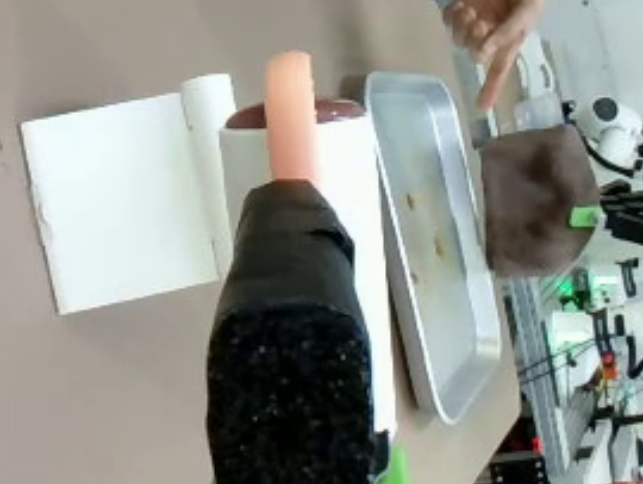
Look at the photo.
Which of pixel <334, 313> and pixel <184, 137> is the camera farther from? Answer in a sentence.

The farther one is pixel <184, 137>.

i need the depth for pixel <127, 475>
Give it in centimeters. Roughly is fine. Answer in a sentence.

The depth is 46 centimetres.

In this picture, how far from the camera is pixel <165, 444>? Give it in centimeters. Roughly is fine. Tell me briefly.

49 centimetres, roughly.

